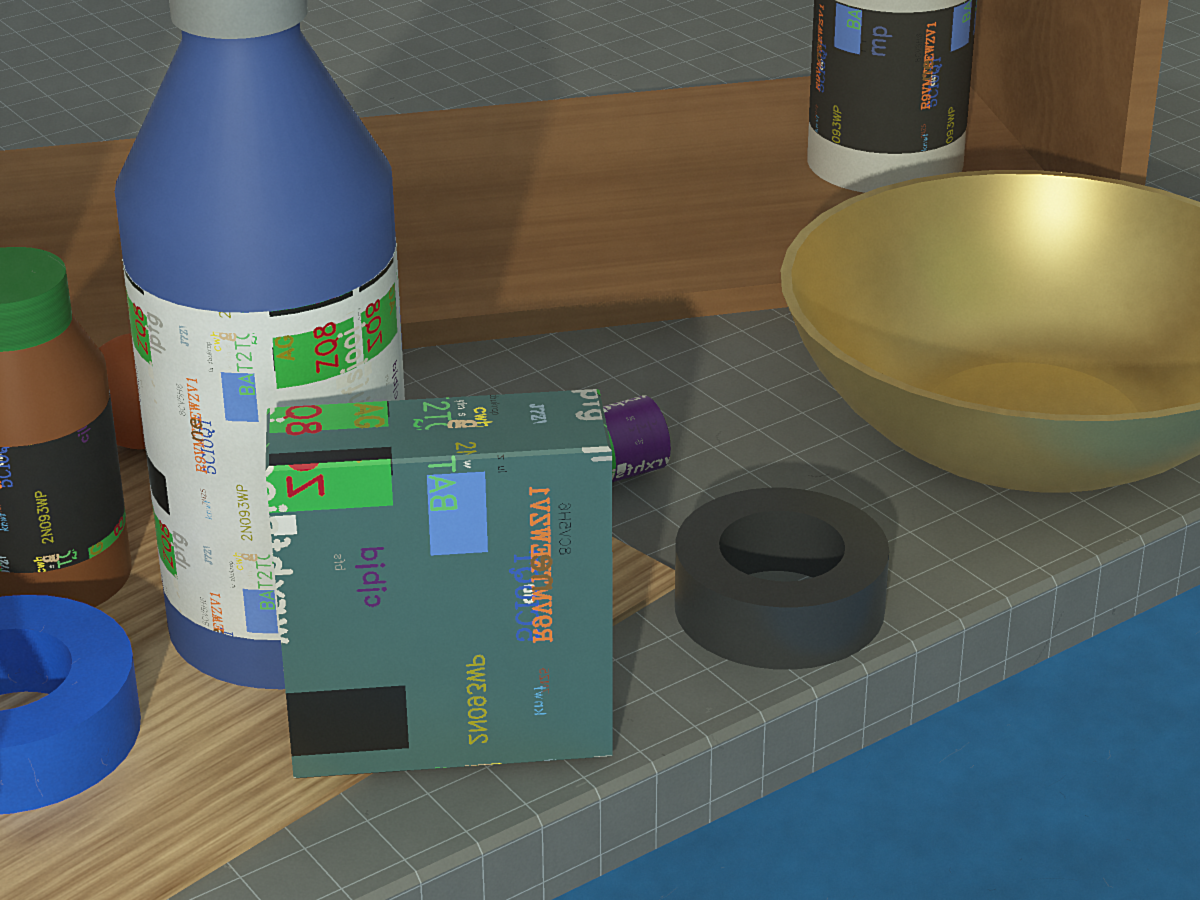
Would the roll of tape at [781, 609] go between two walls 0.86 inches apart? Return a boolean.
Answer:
false
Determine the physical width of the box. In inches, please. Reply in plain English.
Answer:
From the image, the width of the box is estimated at 2.9 inches.
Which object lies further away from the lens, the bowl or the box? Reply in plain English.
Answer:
Comparing the bowl with the box, the object at greater depth is the bowl.
